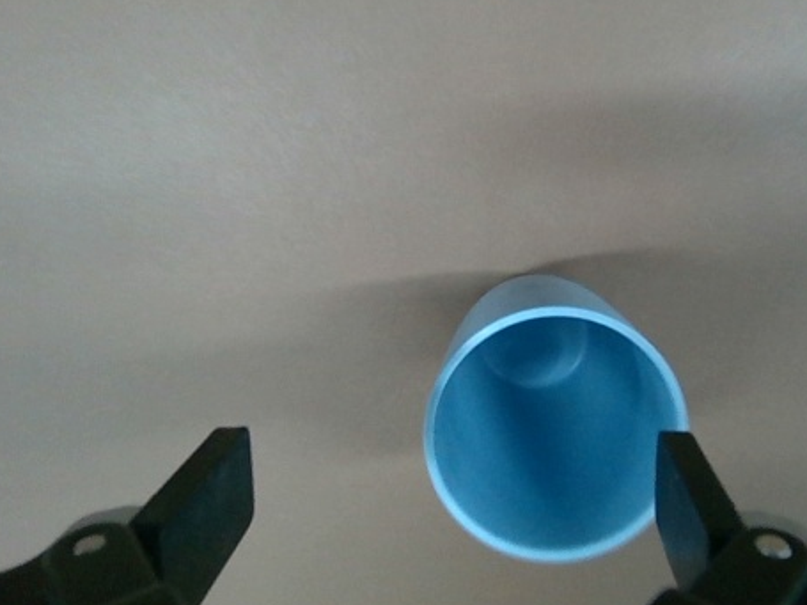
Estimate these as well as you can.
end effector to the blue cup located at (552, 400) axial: 12 cm.
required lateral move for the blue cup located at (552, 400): Right.
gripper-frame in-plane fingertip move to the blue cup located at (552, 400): 3 cm right and 3 cm down.
